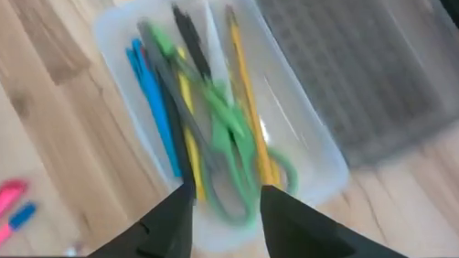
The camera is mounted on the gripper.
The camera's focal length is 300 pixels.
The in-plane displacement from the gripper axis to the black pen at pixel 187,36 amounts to 21 millimeters left and 54 millimeters up.
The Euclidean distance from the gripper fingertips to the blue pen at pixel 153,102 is 167 millimeters.
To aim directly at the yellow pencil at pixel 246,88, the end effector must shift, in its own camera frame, up.
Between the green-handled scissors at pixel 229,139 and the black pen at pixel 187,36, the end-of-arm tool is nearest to the green-handled scissors.
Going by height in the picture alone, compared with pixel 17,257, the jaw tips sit higher.
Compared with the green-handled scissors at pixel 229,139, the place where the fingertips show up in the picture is lower.
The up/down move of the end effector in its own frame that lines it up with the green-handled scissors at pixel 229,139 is 26 millimeters down.
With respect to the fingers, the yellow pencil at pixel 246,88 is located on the right.
